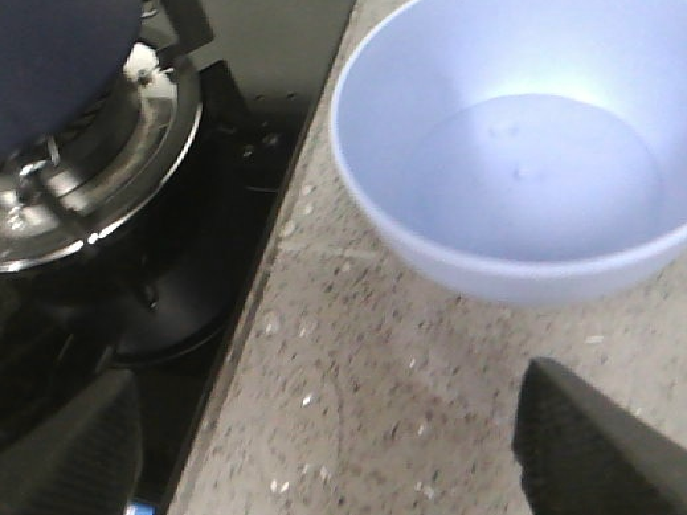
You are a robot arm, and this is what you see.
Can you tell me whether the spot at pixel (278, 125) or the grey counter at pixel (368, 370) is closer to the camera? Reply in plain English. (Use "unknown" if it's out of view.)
the grey counter at pixel (368, 370)
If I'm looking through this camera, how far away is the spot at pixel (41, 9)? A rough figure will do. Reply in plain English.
Its depth is about 10 inches.
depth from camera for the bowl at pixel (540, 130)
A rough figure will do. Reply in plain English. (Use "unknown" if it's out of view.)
The depth is 12 inches.
